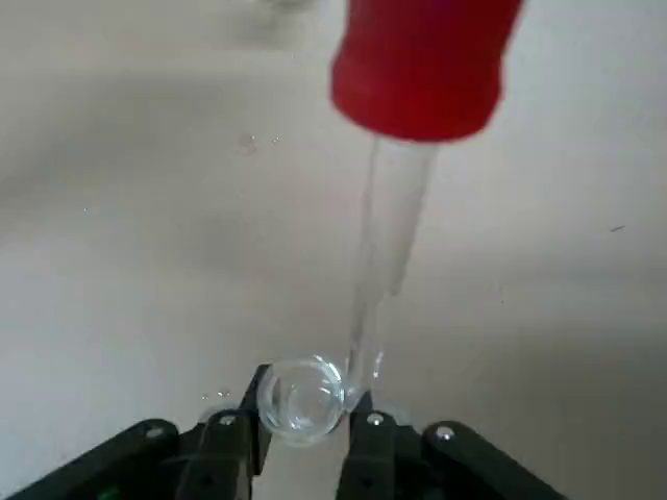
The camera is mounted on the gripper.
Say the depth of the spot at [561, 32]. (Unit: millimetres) 337
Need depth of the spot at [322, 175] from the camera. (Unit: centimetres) 32.0
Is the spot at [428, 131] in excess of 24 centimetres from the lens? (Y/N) N
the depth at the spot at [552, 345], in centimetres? 29.6
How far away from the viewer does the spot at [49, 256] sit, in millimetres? 312
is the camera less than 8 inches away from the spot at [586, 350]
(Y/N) N
